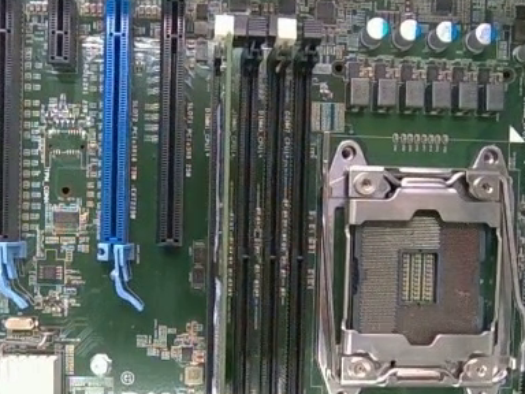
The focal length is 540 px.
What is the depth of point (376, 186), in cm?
20.2
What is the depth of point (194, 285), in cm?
20.6
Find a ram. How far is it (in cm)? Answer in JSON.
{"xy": [220, 212], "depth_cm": 20.4}
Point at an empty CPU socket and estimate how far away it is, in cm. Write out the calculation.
Location: (421, 274)
Endpoints: (421, 167), (421, 386)
Span in pixels = 386 - 167 = 219 px
True span ≈ 8.4 cm
Depth = focal length · true span / span in pixels = 540 · 8.4 / 219 = 20.7 cm
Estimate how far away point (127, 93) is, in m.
0.198
